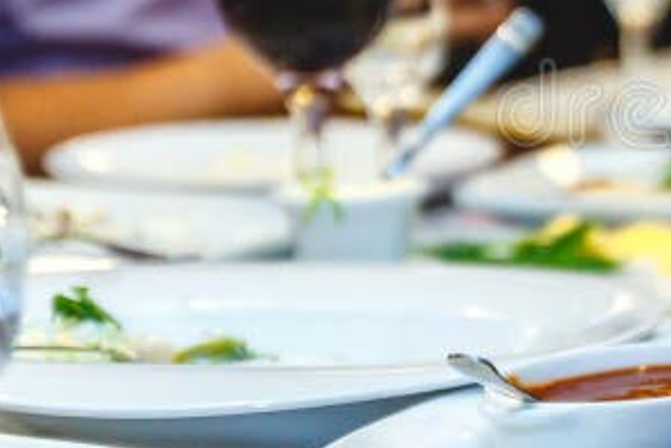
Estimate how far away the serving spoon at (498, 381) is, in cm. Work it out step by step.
Edge pixels: (449, 353), (536, 402)
Real size across the line of sight: about 2.8 cm
Size in pixels = sqrt((536 - 449)^2 + (402 - 353)^2) = 100 px
Focal length: about 4160 px
Distance from the camera = focal length * real size / size in pixels = 4160 * 2.8 / 100 = 116.5 cm
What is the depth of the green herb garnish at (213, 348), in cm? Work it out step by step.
Edge pixels: (172, 356), (256, 354)
Real size across the line of sight: about 2.6 cm
Size in pixels = sqrt((256 - 172)^2 + (356 - 354)^2) = 84 px
Distance from the camera = focal length * real size / size in pixels = 4160 * 2.6 / 84 = 128.8 cm
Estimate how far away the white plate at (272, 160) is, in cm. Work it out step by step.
Edge pixels: (45, 155), (502, 155)
Real size across the line of sight: about 17.9 cm
Size in pixels = 502 - 45 = 457 px
Distance from the camera = focal length * real size / size in pixels = 4160 * 17.9 / 457 = 162.9 cm
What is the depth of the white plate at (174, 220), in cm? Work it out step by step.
Edge pixels: (27, 214), (290, 232)
Real size across the line of sight: about 9.2 cm
Size in pixels = sqrt((290 - 27)^2 + (232 - 214)^2) = 264 px
Distance from the camera = focal length * real size / size in pixels = 4160 * 9.2 / 264 = 145.0 cm
